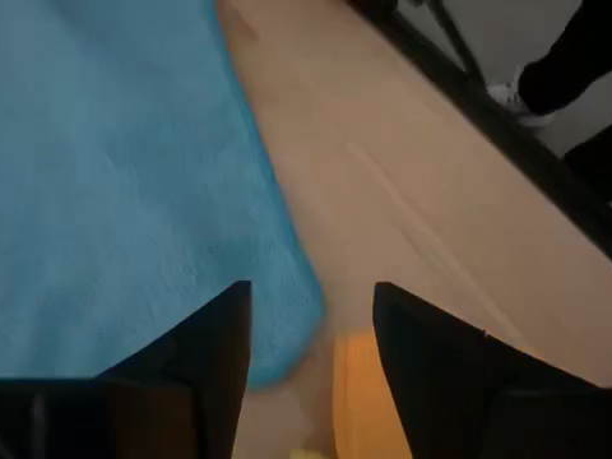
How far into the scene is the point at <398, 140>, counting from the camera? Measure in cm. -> 20.6 cm
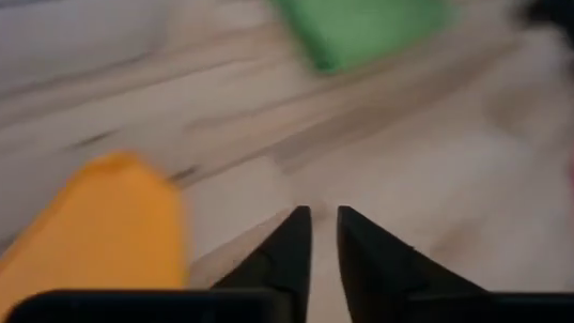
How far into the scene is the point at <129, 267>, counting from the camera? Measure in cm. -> 18.2 cm
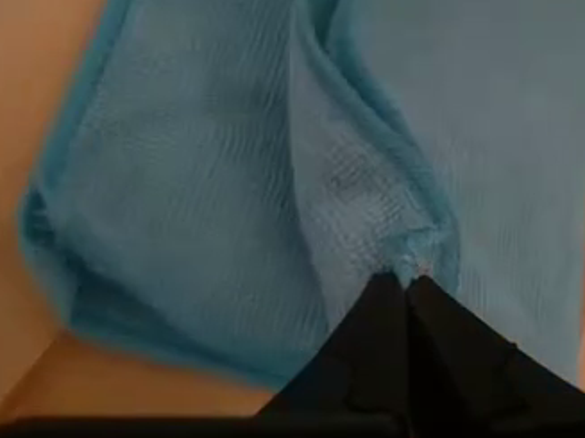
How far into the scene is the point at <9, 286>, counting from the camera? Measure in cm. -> 11.7 cm
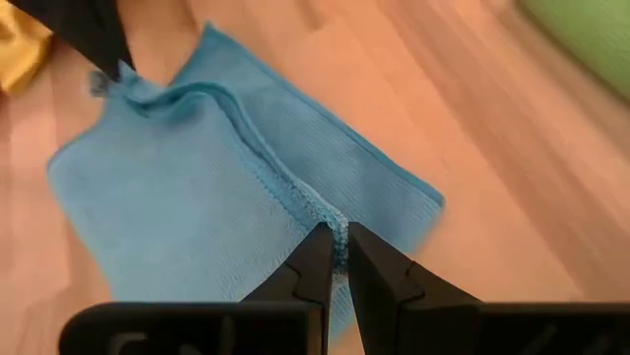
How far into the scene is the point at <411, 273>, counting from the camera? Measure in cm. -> 6.9 cm
